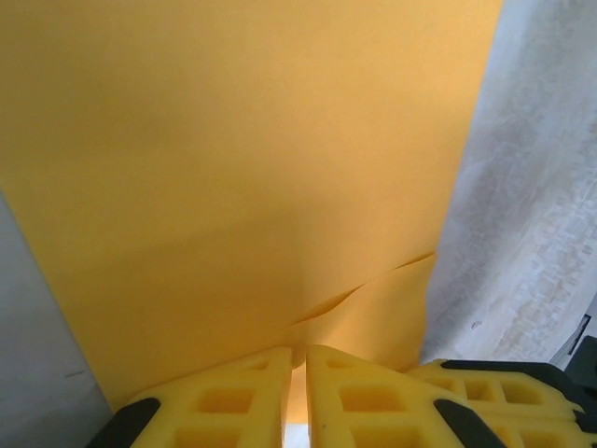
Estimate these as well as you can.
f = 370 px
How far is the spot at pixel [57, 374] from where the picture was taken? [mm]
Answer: It's roughly 56 millimeters from the lens.
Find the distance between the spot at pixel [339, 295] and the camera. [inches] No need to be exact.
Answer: It's 4 inches away.
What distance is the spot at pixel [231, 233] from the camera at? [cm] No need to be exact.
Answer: That's 7 centimeters.
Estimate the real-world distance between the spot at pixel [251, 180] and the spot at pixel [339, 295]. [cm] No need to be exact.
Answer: Best guess: 4 centimeters.
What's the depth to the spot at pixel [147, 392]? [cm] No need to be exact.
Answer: The depth is 7 centimeters.
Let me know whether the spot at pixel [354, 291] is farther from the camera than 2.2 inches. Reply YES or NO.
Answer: YES.
